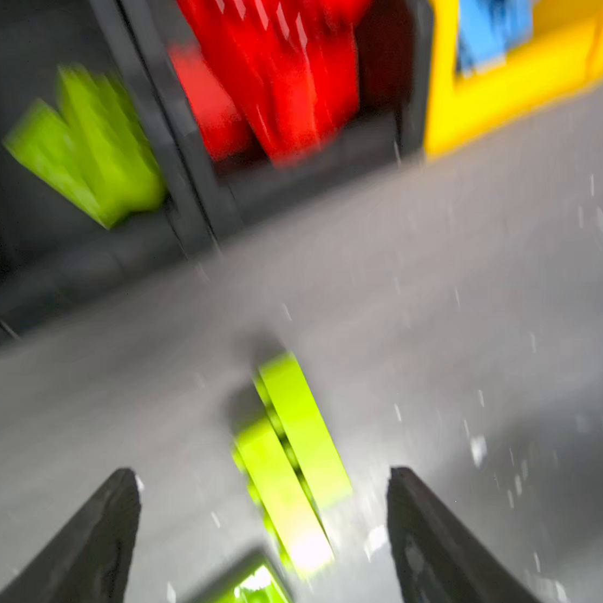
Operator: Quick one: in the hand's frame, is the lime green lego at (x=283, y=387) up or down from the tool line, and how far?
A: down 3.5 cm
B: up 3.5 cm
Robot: A
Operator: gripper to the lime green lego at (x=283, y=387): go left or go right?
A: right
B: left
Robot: A
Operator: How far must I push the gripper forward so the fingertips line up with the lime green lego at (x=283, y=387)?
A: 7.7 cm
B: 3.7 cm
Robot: A
